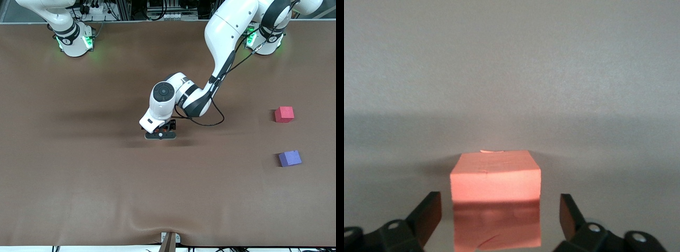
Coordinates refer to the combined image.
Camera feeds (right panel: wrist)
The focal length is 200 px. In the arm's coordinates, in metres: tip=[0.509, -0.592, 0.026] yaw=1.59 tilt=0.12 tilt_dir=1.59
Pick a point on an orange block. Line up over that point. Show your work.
Orange block: pixel (495, 181)
Where the gripper would land: (501, 205)
Gap right in the image ≈ -0.004 m
Gap up in the image ≈ 0.029 m
Image right, in the arm's axes = (cos(yaw), sin(yaw)) = (cos(1.59), sin(1.59)) = (-0.019, 1.000)
Image up, in the arm's axes = (-sin(yaw), cos(yaw)) = (-1.000, -0.019)
Move = gap right · image right + gap up · image up = -0.004 · (-0.019, 1.000) + 0.029 · (-1.000, -0.019) = (-0.029, -0.005) m
New position = tip + move = (0.509, -0.592) + (-0.029, -0.005) = (0.480, -0.597) m
Distance to move = √((-0.029)² + (-0.005)²) = 0.029 m
Lined up before moving (within 0.02 m)? 0.029 ≥ 0.02, so no
